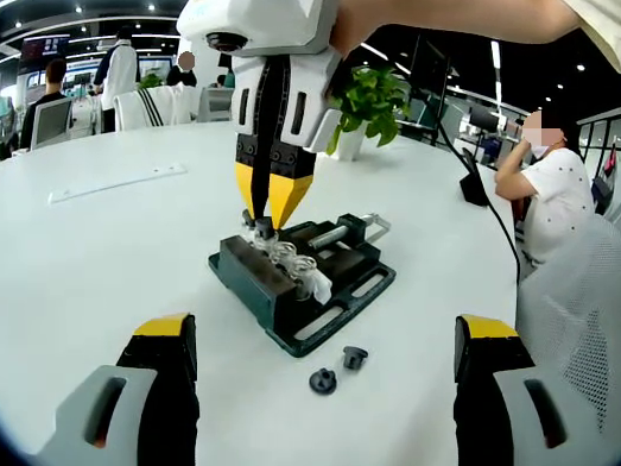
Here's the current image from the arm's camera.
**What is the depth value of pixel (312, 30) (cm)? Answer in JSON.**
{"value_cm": 9.7}

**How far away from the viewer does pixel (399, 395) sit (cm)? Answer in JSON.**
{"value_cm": 14.6}

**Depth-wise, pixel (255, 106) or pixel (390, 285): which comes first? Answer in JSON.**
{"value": "pixel (255, 106)"}

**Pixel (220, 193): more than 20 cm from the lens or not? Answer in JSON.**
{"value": true}

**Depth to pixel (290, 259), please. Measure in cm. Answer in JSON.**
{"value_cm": 19.1}

